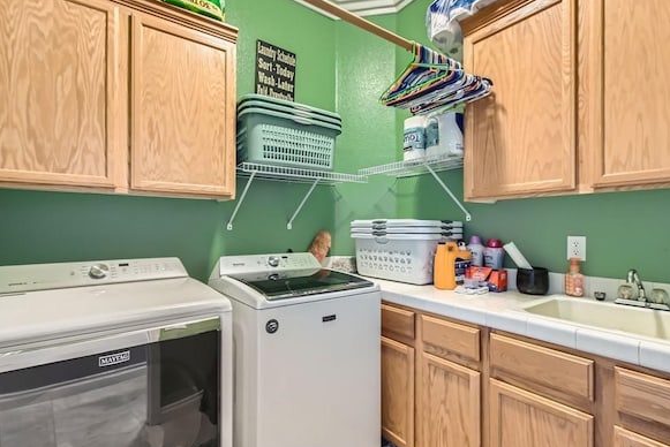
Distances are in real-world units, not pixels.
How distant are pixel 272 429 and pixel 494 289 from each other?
125cm

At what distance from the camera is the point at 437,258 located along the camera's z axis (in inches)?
72.8

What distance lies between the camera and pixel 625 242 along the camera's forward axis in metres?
1.47

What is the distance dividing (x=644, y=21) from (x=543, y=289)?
112 cm

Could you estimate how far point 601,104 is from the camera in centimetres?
130

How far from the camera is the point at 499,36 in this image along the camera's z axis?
1628mm

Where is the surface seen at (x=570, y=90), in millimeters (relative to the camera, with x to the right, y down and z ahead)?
(954, -539, 1381)

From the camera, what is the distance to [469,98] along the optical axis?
165cm

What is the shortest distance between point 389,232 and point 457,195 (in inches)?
20.3

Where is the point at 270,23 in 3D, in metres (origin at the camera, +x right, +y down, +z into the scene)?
(-0.42, -1.31, 2.21)

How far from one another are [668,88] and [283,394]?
1817 millimetres

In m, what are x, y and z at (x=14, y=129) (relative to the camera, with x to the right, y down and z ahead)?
(-1.16, -0.34, 1.21)

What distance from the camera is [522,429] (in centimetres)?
125

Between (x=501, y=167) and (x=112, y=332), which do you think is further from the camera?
(x=501, y=167)

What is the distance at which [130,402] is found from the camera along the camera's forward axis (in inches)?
44.4

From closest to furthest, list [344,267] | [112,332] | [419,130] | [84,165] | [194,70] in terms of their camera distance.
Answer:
1. [112,332]
2. [84,165]
3. [194,70]
4. [419,130]
5. [344,267]

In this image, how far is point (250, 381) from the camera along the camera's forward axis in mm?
1399

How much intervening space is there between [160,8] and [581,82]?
1.81 m

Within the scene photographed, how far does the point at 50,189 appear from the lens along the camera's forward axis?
131 cm

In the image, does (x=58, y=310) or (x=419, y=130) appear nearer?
(x=58, y=310)

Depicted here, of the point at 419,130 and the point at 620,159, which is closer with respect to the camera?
the point at 620,159

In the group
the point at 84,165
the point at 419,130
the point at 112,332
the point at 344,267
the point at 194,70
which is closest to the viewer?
the point at 112,332

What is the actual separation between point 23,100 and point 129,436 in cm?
126
